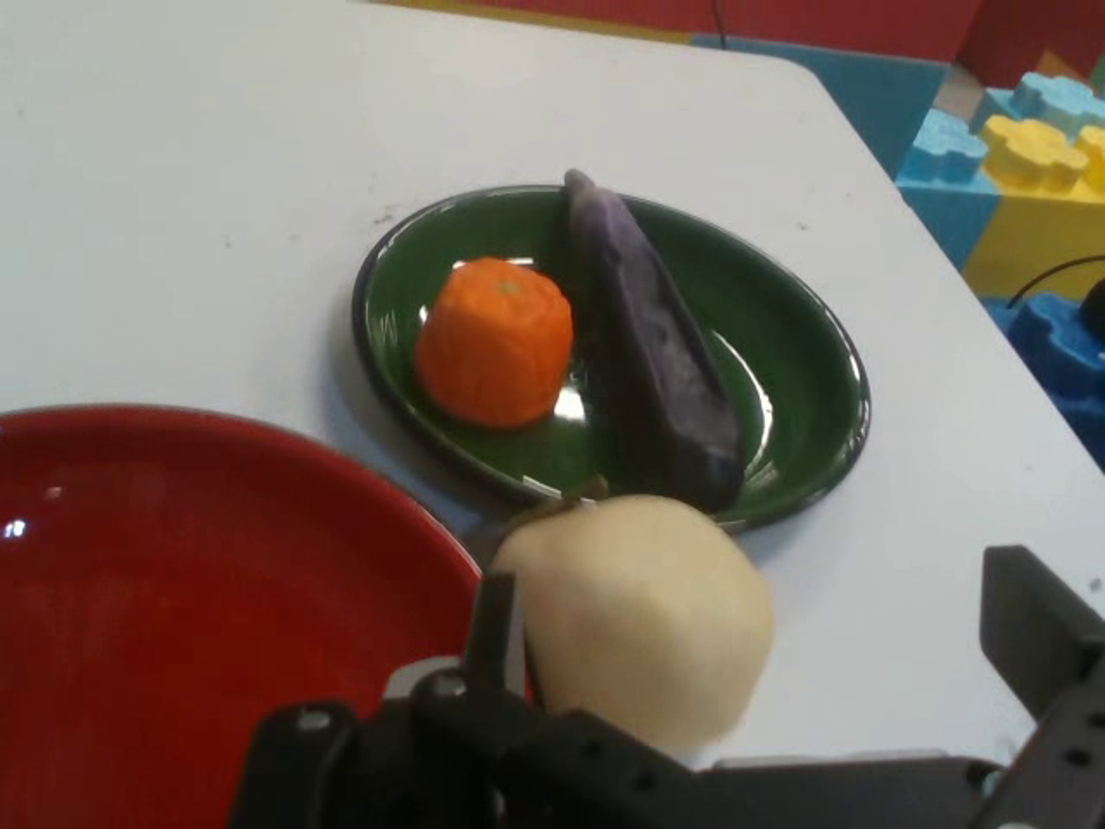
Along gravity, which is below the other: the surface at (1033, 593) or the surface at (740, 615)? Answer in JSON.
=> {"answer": "surface at (740, 615)"}
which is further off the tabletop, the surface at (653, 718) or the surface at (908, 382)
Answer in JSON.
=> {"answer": "surface at (653, 718)"}
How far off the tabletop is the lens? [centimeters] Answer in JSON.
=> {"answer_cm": 29.8}
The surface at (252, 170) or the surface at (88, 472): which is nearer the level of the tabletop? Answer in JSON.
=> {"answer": "surface at (252, 170)"}
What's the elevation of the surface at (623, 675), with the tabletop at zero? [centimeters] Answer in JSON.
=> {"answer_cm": 4.3}
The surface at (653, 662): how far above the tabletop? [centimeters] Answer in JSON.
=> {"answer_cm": 5.1}
